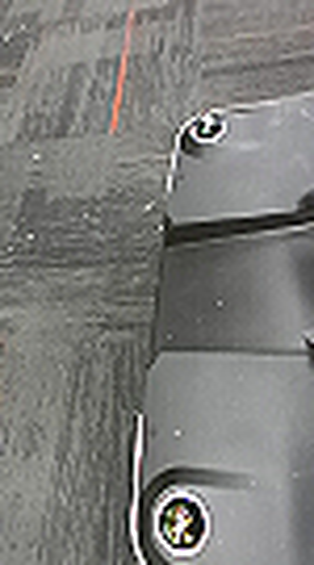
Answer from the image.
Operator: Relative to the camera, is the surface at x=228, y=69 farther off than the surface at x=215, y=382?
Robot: Yes.
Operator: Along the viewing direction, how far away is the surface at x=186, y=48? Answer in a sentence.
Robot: The depth of the surface at x=186, y=48 is 119.5cm.
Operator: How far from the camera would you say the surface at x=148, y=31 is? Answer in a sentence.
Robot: The distance from the camera to the surface at x=148, y=31 is 128.3cm.
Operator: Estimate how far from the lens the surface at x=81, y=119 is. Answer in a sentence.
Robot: Seen from the camera, the surface at x=81, y=119 lies at a depth of 113.0cm.
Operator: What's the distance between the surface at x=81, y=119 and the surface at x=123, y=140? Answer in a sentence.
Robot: The segment joining the surface at x=81, y=119 and the surface at x=123, y=140 has a length of 17.9cm.
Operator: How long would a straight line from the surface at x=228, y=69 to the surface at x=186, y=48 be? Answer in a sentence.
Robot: The direct distance between the surface at x=228, y=69 and the surface at x=186, y=48 works out to 18.6cm.
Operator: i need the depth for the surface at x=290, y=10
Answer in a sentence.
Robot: The surface at x=290, y=10 appears at a camera distance of 118.0cm.
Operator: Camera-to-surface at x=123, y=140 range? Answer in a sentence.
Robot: From the viewpoint of this photo, the surface at x=123, y=140 is 105.2cm away.
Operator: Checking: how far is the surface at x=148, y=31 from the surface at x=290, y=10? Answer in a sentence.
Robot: In the real scene, the surface at x=148, y=31 and the surface at x=290, y=10 are separated by 46.6cm, point to point.
